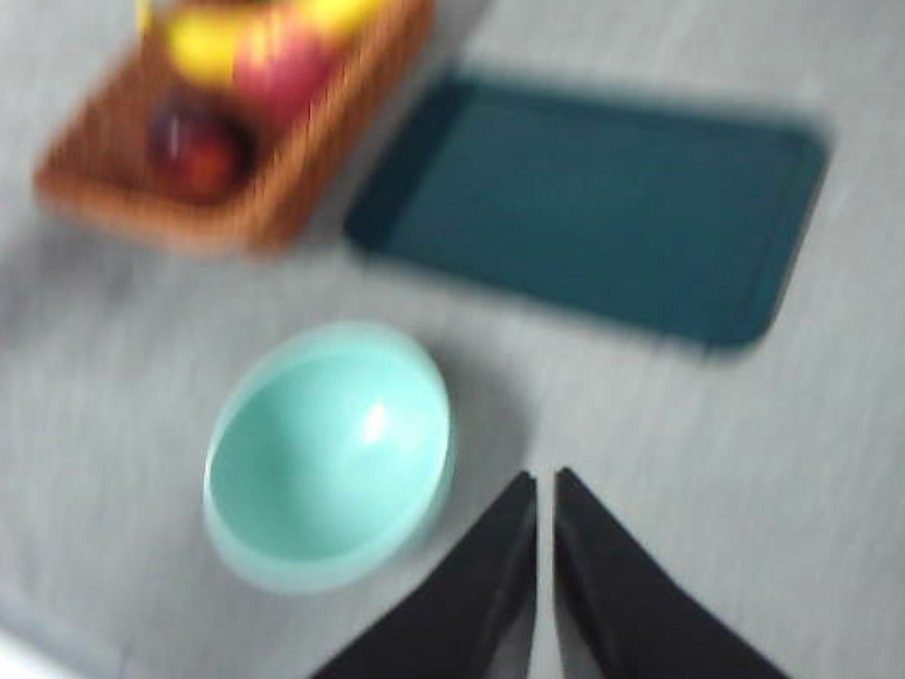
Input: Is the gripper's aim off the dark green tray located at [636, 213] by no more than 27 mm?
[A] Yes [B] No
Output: [B]
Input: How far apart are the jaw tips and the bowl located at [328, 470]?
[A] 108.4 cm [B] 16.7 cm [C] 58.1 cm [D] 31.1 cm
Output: [D]
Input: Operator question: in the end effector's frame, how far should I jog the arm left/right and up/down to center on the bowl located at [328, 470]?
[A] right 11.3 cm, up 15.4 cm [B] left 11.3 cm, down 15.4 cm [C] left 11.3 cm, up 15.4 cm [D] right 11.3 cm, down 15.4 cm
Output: [B]
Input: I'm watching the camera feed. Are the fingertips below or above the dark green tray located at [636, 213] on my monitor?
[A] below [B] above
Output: [A]
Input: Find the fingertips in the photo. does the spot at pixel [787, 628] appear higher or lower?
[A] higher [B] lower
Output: [B]
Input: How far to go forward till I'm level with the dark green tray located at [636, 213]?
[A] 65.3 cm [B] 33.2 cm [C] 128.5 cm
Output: [B]
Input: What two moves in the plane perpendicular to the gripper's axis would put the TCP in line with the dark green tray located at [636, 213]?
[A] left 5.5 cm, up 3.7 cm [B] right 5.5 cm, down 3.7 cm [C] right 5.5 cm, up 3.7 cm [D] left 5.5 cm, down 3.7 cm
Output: [B]
